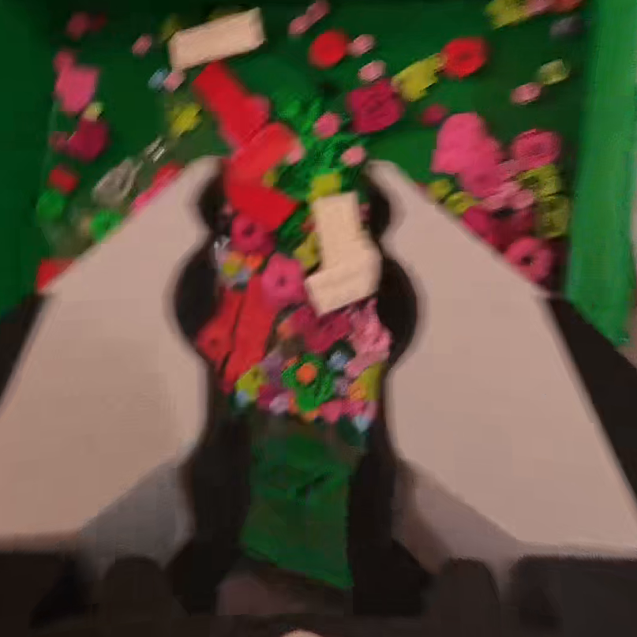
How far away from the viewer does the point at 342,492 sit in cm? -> 22
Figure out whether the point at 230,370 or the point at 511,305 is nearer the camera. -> point at 511,305
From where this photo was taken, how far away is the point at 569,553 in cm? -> 7
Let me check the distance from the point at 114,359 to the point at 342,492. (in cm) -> 15
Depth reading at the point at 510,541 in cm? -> 7
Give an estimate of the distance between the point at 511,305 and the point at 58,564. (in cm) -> 7
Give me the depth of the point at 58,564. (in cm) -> 6
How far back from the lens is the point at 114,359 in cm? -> 8
